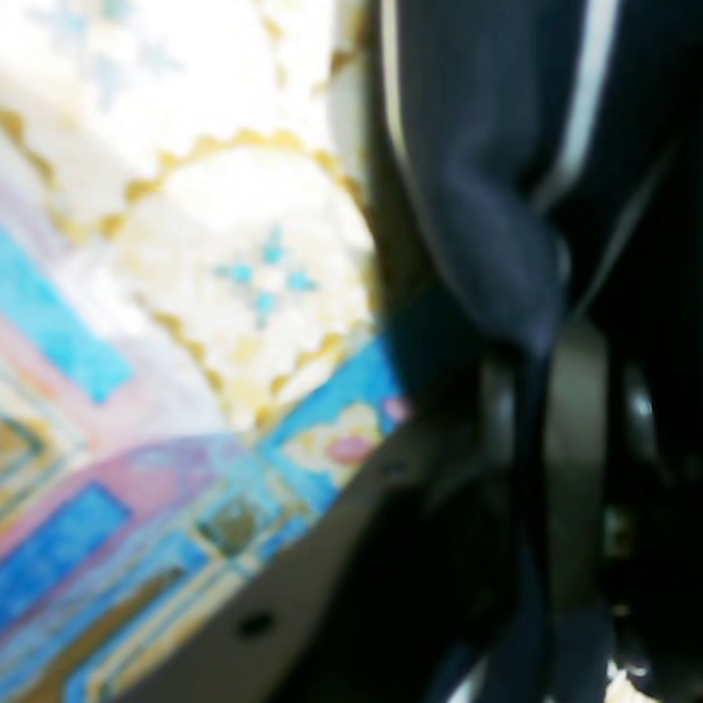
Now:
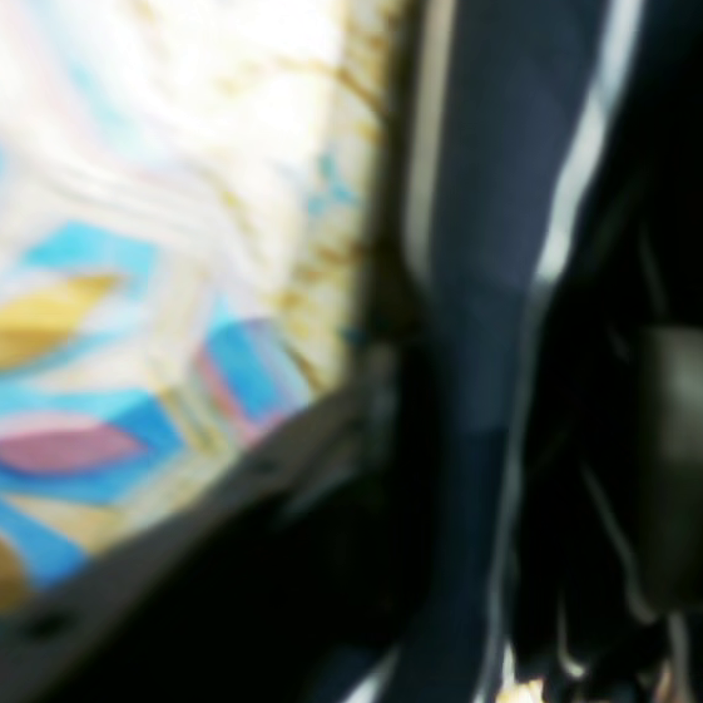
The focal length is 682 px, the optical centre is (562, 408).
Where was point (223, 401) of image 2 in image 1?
[42, 378]
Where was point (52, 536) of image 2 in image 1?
out of view
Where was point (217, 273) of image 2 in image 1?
out of view
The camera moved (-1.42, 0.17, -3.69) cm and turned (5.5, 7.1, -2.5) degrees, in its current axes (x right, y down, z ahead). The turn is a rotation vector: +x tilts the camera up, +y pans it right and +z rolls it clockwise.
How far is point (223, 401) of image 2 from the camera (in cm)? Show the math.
In image 1: (42, 378)
Lens distortion: small
Without the rotation = (42, 378) rotated by (-5.5, -7.1, 2.5) degrees = (-105, 417)
Shift in x = -105 - 223 = -328 px
Pixels from centre = -105 - 562 = -667 px
Depth = (focal length × move right - pixels from centre × move ahead) / shift = (682 × (-1.42) - (-667) × (-3.69)) / (-328) = (-968.44 - 2461.23) / (-328) = -3429.67 / (-328) = 10.5 cm
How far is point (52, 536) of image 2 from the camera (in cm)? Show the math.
In image 1: out of view, so can't triangulate
Depth by eye ≈ 9.0 cm
